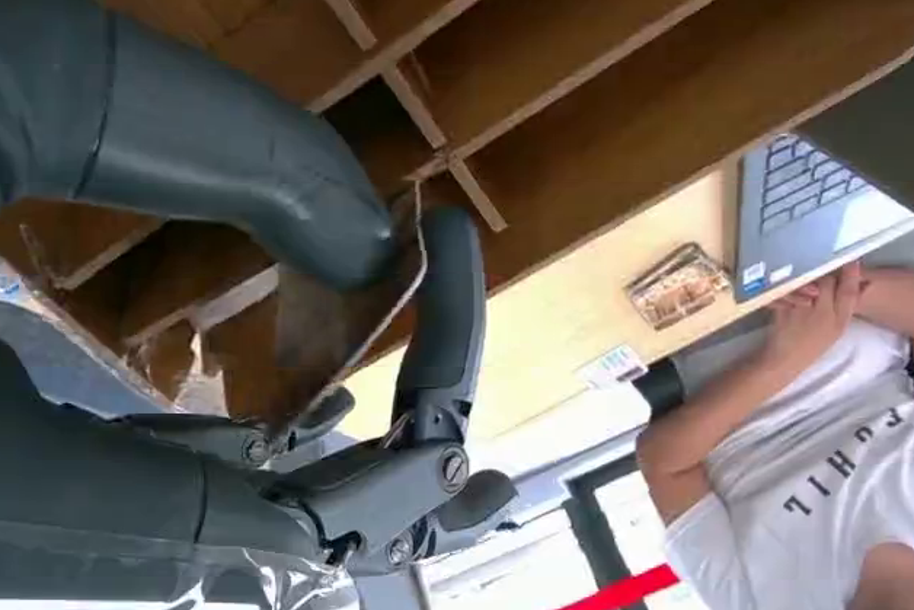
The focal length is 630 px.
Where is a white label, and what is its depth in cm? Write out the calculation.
Pixel: (619, 367)
Opposite edges: (588, 385), (638, 355)
Size in pixels = √((638 - 588)² + (385 - 355)²) = 58 px
Actual size ≈ 5.4 cm
Depth = focal length × actual size / size in pixels = 630 × 5.4 / 58 = 58.7 cm
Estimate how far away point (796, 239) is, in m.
0.457
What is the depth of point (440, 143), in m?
0.157
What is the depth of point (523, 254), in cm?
17.5
